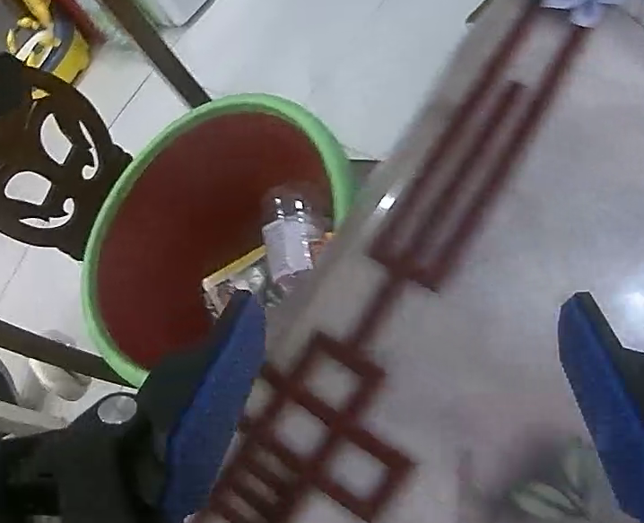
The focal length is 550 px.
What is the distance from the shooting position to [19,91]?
0.484 feet

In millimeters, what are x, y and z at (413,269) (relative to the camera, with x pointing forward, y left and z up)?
(263, -44, -4)

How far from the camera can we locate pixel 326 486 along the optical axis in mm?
242

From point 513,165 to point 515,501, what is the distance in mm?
163

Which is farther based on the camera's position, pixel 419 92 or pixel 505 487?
pixel 419 92

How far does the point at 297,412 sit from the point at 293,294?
2.48 inches

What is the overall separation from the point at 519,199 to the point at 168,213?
0.357 m

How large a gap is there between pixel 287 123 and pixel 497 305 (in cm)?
24.4

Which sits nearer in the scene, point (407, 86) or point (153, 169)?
point (153, 169)

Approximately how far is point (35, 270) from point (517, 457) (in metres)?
1.554

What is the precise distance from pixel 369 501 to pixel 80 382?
1.636 feet

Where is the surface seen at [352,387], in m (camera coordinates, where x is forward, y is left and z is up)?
(0.255, -0.013, -0.060)

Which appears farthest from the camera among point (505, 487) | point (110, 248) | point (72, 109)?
point (72, 109)

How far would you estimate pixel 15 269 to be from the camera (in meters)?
1.504

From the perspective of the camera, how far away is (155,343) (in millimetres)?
482

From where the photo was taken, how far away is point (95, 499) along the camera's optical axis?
68mm

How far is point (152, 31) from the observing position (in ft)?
1.762

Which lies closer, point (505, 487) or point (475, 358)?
point (505, 487)

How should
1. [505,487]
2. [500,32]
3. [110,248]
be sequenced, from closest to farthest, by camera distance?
[505,487], [500,32], [110,248]

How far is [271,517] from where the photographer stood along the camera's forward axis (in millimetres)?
246

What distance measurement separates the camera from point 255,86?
4.550 ft

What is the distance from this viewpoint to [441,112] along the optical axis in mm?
289

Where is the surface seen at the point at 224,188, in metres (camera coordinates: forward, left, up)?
(0.527, 0.095, 0.068)
